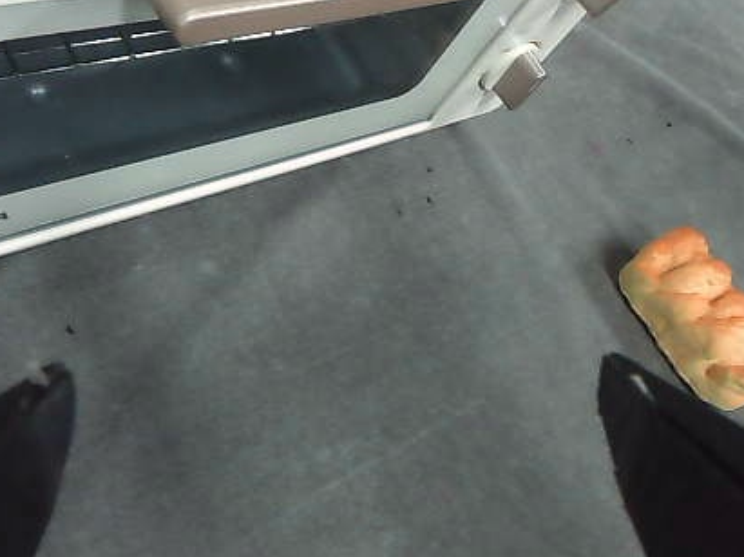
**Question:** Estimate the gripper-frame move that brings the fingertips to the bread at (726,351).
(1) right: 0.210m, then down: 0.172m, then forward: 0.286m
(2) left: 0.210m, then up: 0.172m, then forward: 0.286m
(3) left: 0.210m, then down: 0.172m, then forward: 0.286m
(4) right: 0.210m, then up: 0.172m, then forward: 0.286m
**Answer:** (1) right: 0.210m, then down: 0.172m, then forward: 0.286m

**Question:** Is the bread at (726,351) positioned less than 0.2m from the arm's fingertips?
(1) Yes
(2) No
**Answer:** (2) No

